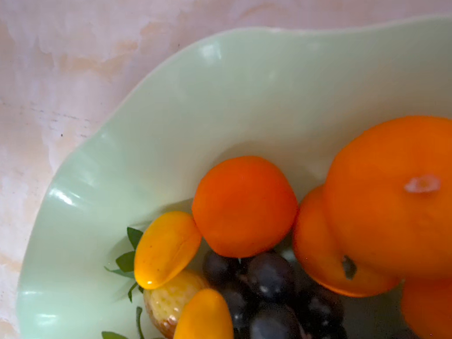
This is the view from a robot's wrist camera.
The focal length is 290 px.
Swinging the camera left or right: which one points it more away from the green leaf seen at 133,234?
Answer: Right
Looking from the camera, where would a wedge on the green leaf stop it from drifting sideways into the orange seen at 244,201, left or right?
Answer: Right
